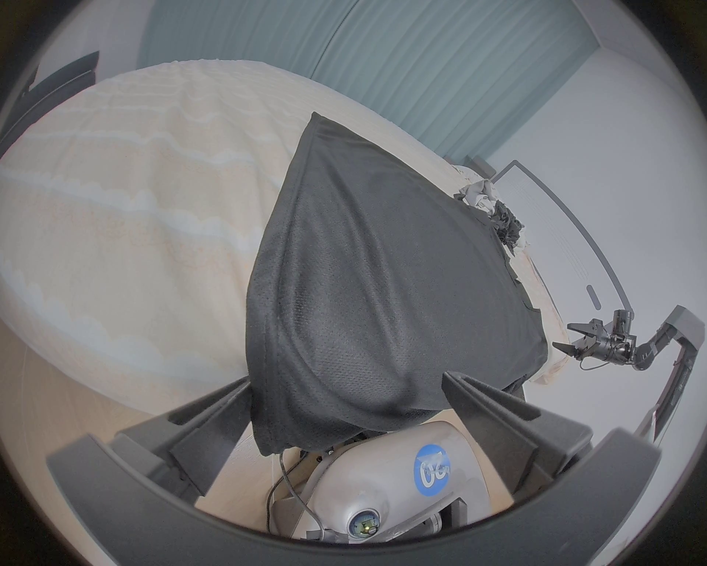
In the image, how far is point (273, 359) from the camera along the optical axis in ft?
0.273

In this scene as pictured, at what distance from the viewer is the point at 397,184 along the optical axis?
0.883ft

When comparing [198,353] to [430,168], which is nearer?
[198,353]

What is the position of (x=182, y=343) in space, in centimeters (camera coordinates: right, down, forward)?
(-7.5, 2.6, 6.5)

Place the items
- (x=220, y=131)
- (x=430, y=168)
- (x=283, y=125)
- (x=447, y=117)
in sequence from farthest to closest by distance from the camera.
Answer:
1. (x=447, y=117)
2. (x=430, y=168)
3. (x=283, y=125)
4. (x=220, y=131)

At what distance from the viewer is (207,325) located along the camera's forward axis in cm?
7.4

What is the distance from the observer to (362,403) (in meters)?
0.099

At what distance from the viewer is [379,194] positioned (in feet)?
0.725

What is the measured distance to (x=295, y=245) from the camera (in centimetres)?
12.0

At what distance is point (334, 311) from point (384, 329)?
39 millimetres

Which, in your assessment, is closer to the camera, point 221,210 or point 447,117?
point 221,210

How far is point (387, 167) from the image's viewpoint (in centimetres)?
29.2

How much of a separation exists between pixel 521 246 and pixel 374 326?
102.9cm

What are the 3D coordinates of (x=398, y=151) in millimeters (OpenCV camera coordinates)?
(127, -360, 453)

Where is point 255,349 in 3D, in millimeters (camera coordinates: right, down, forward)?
(-46, 31, 81)

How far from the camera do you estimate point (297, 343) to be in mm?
93

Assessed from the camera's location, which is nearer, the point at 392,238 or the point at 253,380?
the point at 253,380

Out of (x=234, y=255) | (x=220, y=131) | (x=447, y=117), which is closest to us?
(x=234, y=255)

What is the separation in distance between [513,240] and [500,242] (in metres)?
0.385

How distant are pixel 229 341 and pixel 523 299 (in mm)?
574

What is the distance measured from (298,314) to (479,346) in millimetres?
204

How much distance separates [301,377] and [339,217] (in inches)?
4.93

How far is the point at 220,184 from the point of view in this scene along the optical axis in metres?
0.109
